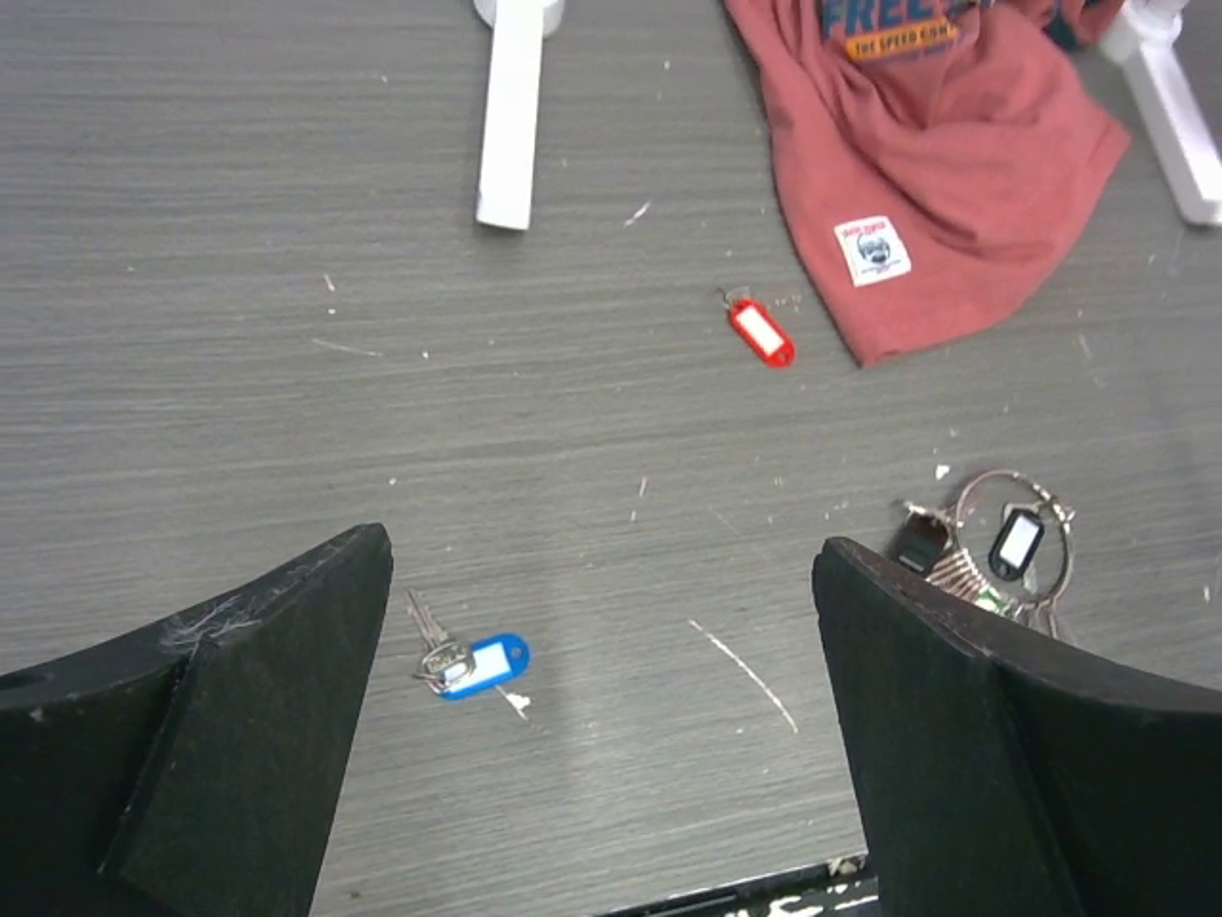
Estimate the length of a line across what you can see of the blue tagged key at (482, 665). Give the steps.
Physical size ≈ 4.3 cm
Endpoints: (443, 681), (528, 647)
Size in pixels = sqrt((528 - 443)^2 + (681 - 647)^2) = 92 px
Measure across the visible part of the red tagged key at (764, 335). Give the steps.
Physical size ≈ 5.8 cm
Endpoints: (727, 292), (789, 364)
Size in pixels = sqrt((789 - 727)^2 + (364 - 292)^2) = 95 px
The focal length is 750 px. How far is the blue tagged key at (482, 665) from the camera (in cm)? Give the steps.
Depth = focal length * physical size / size in pixels = 750 * 4.3 / 92 = 35.1 cm
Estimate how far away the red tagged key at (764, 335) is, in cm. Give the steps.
Depth = focal length * physical size / size in pixels = 750 * 5.8 / 95 = 45.8 cm
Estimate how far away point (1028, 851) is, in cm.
7.4
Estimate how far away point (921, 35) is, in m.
0.466
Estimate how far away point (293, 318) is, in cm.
39.9
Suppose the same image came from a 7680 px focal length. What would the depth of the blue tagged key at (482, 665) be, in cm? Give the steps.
Depth = focal length * physical size / size in pixels = 7680 * 4.3 / 92 = 359.0 cm
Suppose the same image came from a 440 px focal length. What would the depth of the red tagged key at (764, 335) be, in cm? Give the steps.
Depth = focal length * physical size / size in pixels = 440 * 5.8 / 95 = 26.9 cm
